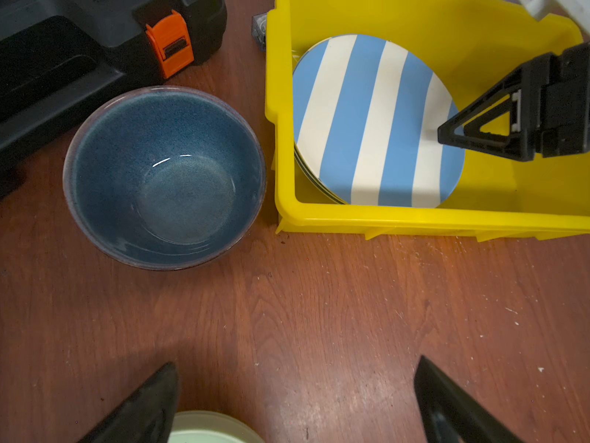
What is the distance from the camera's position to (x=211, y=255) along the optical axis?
7.20 inches

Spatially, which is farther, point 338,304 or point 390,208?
point 338,304

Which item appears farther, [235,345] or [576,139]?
[235,345]

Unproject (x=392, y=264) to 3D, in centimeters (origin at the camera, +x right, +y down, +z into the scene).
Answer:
(11.3, 4.7, 28.3)

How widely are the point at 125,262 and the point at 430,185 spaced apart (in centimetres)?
28.0

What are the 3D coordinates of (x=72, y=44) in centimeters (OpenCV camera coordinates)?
(-18.5, -13.8, 21.5)

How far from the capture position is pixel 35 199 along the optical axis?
22.7 cm

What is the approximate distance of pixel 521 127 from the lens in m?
0.19

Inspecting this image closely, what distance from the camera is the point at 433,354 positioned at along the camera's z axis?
266 millimetres

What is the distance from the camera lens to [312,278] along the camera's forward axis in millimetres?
261

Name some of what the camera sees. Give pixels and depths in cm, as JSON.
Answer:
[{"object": "blue bowl", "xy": [164, 180], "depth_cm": 24.7}]

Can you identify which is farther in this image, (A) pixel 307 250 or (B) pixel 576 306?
(B) pixel 576 306

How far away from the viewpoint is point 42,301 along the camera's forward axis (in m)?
0.21

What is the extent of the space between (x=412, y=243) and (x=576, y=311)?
0.824 ft

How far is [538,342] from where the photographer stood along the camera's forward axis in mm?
298

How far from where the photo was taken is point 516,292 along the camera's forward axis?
309 millimetres

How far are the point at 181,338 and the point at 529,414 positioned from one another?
389 mm

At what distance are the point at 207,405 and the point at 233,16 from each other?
40.6 centimetres
